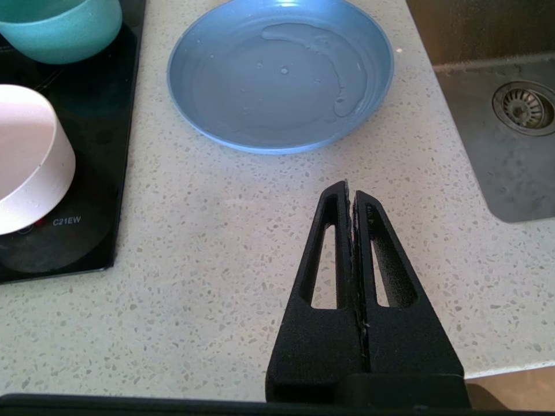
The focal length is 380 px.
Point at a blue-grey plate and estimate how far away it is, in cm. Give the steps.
Position in the image: (279, 74)
Opposite edges: (167, 77), (392, 77)
Size in the image = 392 − 167 = 225 px
True size ≈ 20.1 cm
Distance from the camera = focal length × true size ÷ size in the image = 380 × 20.1 ÷ 225 = 33.9 cm
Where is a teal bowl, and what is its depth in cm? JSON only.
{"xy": [49, 26], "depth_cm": 33.1}
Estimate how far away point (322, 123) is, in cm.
33.8
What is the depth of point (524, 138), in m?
0.600
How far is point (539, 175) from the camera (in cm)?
56.8
